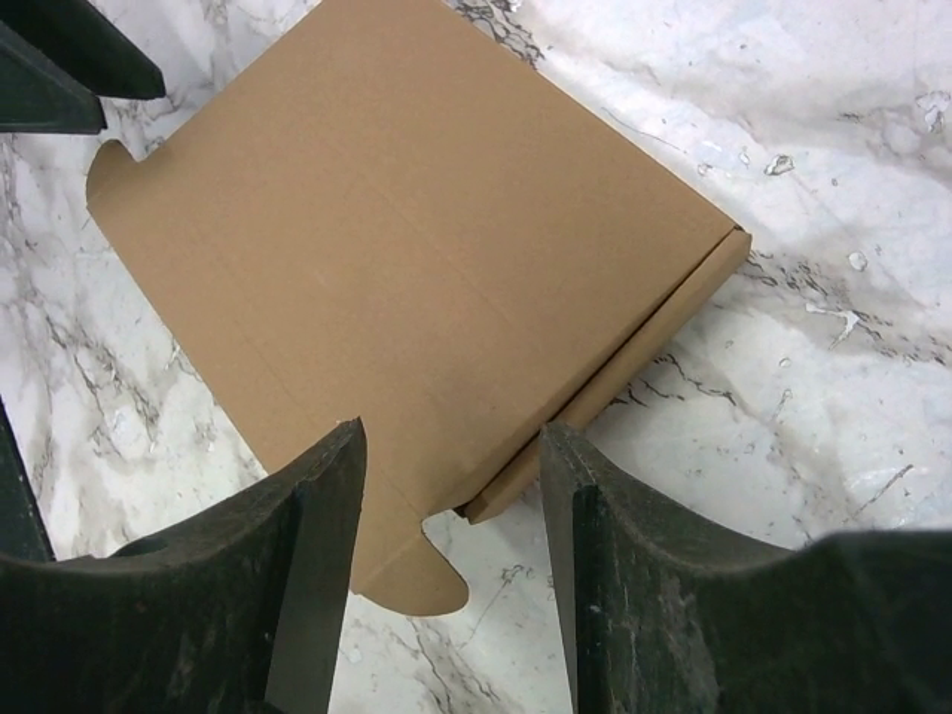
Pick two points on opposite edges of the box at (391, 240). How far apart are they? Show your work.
Physical size ~ 16.2 cm
Endpoints: (239, 429), (530, 70)
Apparent size = sqrt((530 - 239)**2 + (429 - 70)**2) = 462 px
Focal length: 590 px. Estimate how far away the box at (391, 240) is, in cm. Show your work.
Depth = focal length * physical size / apparent size = 590 * 16.2 / 462 = 20.7 cm
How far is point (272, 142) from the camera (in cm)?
22.7
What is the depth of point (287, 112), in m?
0.230
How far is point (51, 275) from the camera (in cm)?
37.0
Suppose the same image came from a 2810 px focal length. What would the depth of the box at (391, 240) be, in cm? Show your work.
Depth = focal length * physical size / apparent size = 2810 * 16.2 / 462 = 98.5 cm
